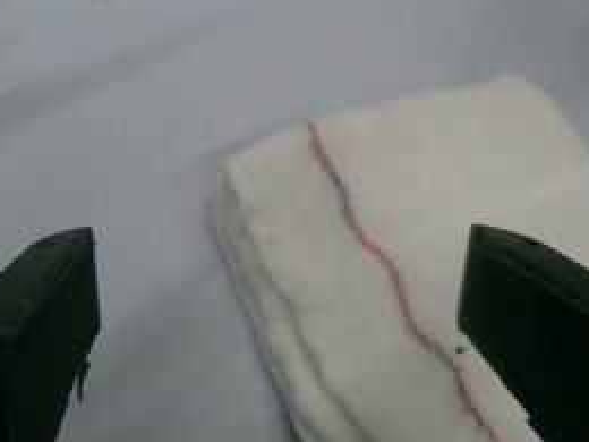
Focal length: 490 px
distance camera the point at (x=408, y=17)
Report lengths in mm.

226 mm

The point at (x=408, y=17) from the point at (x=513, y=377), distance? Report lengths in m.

0.180 m

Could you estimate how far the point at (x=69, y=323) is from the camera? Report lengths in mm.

77 mm

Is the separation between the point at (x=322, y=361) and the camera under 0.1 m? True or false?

false

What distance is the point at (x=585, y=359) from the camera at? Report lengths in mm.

75 mm

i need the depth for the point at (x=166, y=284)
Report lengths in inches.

5.5 in

